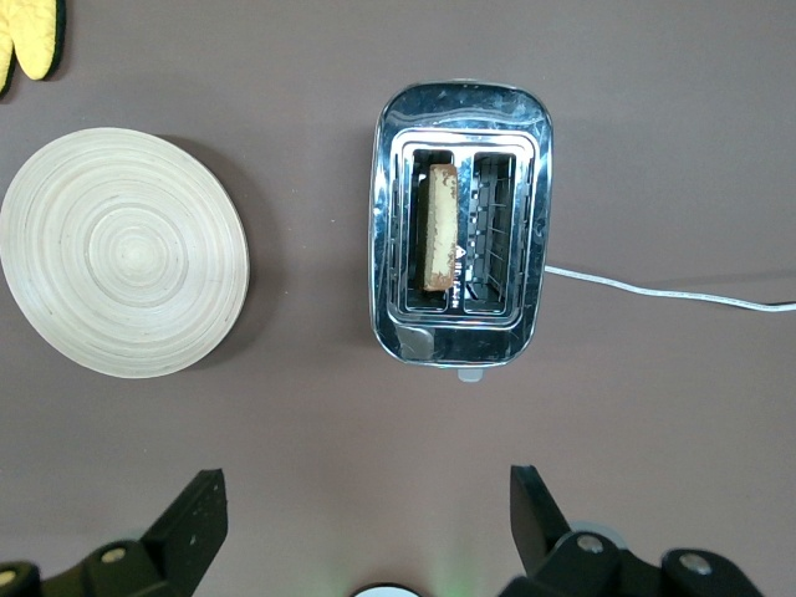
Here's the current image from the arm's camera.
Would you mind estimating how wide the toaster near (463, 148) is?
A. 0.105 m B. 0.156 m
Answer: B. 0.156 m
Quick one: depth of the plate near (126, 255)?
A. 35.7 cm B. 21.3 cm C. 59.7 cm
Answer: C. 59.7 cm
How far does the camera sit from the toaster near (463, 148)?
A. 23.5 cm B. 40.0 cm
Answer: B. 40.0 cm
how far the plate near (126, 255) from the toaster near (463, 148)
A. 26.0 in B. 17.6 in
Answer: B. 17.6 in
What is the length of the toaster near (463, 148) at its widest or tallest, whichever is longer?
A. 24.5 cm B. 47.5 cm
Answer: A. 24.5 cm
